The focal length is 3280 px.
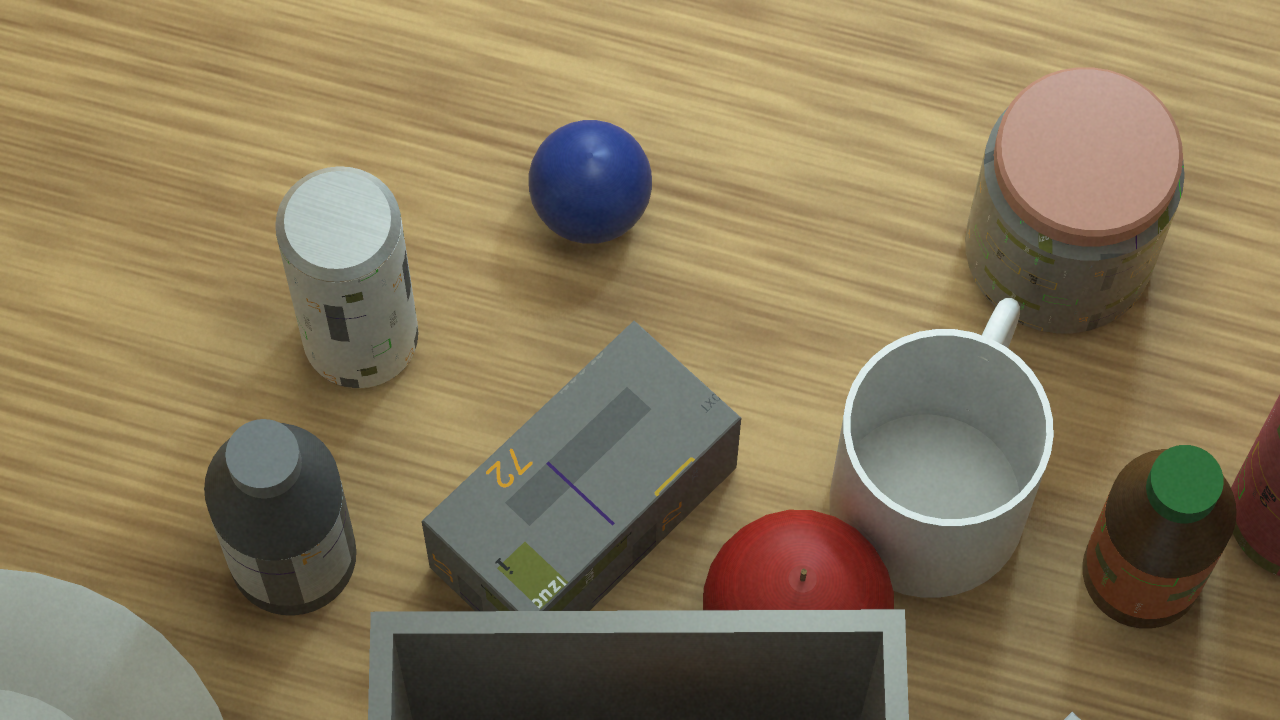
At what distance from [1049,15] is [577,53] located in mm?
226

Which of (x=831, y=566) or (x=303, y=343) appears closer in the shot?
(x=831, y=566)

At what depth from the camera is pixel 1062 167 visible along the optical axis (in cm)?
141.5

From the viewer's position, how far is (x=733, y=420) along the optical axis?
1.419 meters

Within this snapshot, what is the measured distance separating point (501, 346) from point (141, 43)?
23.2 cm

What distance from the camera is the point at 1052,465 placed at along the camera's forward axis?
1.483 metres

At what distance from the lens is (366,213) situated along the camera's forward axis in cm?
138.0

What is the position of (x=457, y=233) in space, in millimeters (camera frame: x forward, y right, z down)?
(1523, -85, -59)

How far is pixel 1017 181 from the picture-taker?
141.2 centimetres

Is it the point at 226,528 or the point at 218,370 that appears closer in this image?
the point at 226,528

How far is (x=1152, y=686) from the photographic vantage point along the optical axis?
144.5 cm

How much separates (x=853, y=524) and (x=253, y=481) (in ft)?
0.875

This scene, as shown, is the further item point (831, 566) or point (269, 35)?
point (269, 35)

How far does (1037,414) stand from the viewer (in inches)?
55.12

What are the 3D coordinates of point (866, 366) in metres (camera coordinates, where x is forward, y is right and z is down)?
(1.392, 0.096, 0.003)

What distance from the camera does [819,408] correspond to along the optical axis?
149.2cm

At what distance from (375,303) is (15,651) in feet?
0.734
